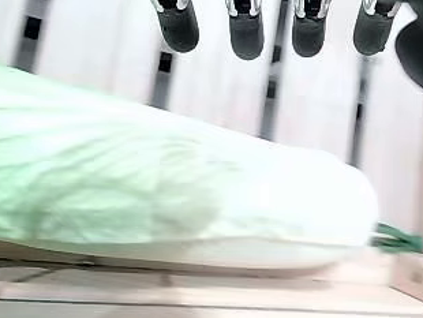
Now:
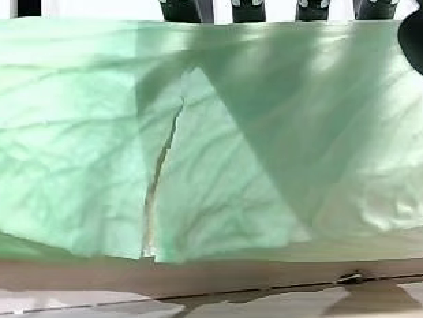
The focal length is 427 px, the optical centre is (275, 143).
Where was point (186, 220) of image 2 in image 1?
out of view
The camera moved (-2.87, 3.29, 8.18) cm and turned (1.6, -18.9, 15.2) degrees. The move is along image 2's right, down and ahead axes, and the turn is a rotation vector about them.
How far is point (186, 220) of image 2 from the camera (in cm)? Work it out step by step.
In image 1: out of view, so can't triangulate
Depth by eye ≈ 10.8 cm
